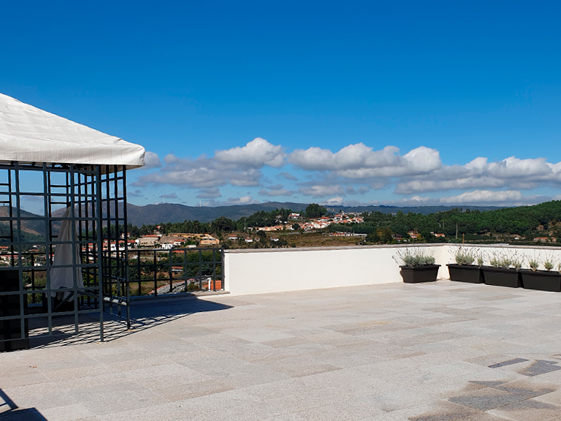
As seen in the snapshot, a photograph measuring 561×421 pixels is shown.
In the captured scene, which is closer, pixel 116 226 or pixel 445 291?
pixel 116 226

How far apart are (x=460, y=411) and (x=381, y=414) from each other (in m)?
0.61

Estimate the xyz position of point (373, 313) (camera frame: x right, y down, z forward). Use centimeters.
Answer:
(150, 165, 840)

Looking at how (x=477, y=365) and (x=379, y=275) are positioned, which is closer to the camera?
(x=477, y=365)

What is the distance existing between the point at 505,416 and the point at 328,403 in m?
1.32

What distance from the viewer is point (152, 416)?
3891 mm

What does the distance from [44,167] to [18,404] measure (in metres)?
3.16

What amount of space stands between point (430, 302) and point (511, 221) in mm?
9191

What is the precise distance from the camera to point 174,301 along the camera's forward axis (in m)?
9.74

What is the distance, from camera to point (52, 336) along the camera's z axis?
664 centimetres

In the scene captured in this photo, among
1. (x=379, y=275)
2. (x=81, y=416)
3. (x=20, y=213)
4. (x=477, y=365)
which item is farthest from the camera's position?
(x=379, y=275)

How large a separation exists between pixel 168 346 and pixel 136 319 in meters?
2.12

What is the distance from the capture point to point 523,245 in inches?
481

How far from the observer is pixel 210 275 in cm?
1030

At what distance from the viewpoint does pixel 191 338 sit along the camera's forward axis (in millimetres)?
6675

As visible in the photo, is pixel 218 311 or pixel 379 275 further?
pixel 379 275

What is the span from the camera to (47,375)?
5.03 meters

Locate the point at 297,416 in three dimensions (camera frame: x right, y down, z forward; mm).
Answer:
(127, 1517, 3877)

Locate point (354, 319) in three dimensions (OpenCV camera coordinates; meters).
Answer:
(1.12, 1.64, 7.90)

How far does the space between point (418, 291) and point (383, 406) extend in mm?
7315

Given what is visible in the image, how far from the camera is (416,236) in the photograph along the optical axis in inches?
605

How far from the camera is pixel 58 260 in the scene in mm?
7180

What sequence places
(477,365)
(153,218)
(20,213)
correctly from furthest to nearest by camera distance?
(153,218) > (20,213) > (477,365)
